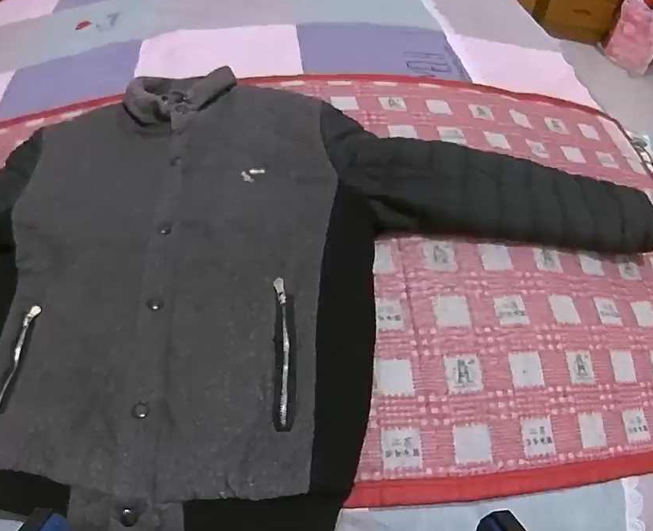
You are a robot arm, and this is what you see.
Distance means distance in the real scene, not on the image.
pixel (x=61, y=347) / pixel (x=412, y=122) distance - 633 mm
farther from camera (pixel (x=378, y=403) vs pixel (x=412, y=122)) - pixel (x=412, y=122)
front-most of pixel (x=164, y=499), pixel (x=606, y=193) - pixel (x=164, y=499)
